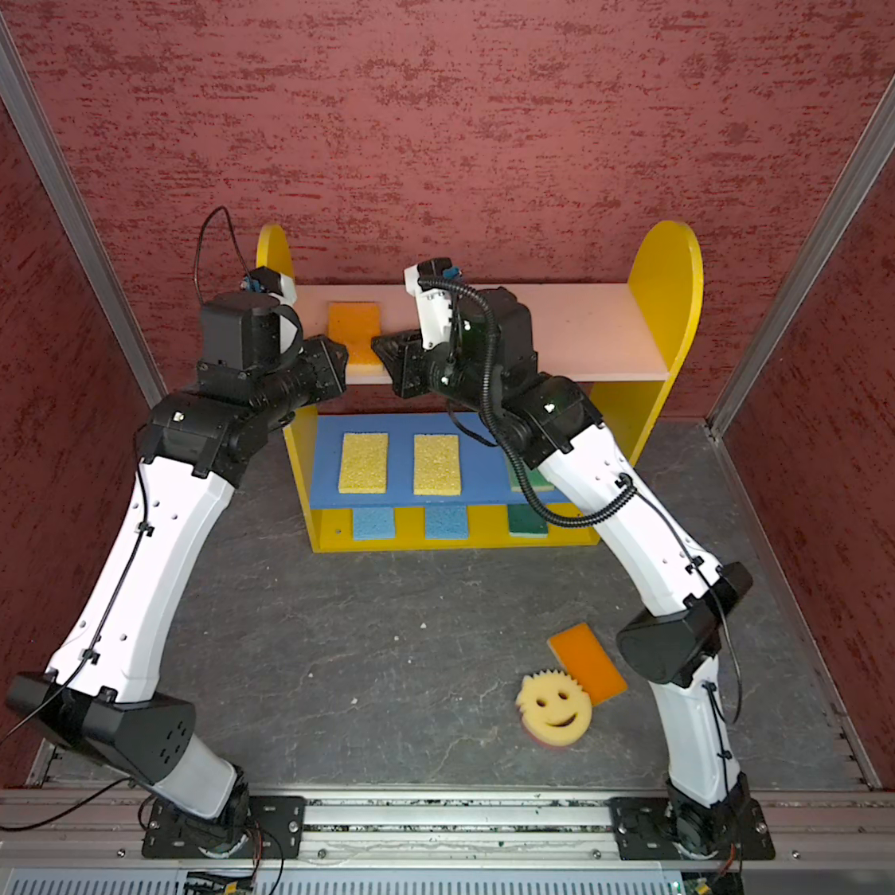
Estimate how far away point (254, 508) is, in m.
1.095
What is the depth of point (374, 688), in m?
0.875
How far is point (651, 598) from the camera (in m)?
0.541
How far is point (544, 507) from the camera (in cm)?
51.8
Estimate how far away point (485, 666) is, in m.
0.897
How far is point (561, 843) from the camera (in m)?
0.746
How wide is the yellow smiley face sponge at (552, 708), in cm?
10.8
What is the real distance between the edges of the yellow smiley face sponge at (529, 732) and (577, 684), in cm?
9.7
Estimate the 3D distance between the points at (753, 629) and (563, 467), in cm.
63.6
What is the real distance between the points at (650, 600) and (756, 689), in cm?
49.4
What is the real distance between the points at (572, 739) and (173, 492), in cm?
64.4
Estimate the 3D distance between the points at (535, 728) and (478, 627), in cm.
18.0
